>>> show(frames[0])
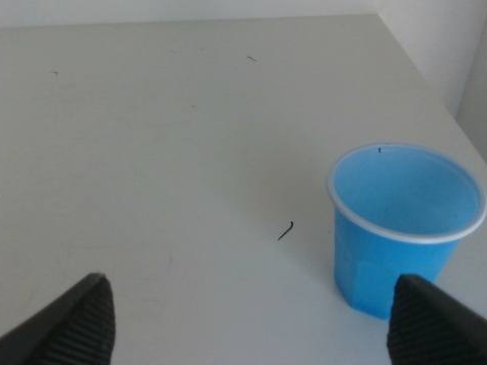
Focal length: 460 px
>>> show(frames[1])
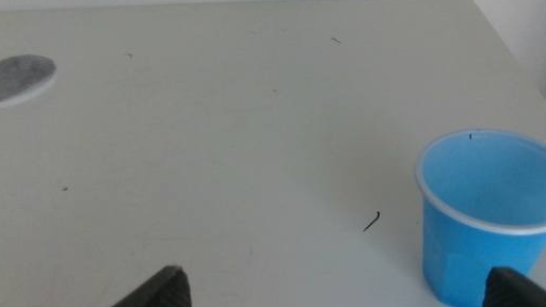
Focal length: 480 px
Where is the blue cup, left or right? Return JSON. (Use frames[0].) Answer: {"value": "right"}
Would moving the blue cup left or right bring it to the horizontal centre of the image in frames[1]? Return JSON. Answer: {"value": "left"}
